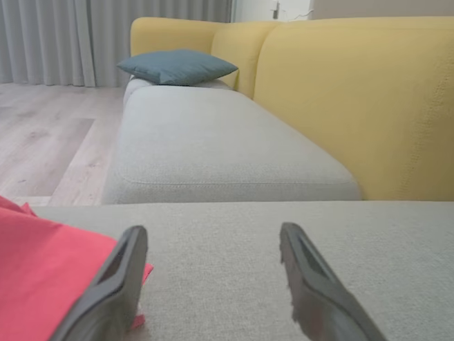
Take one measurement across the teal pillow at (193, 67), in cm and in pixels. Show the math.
True size ≈ 64.9 cm
Endpoints: (118, 67), (237, 67)
Size in pixels = 237 - 118 = 119 px
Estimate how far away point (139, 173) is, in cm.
67.7
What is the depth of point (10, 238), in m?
0.237
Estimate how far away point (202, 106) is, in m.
1.172
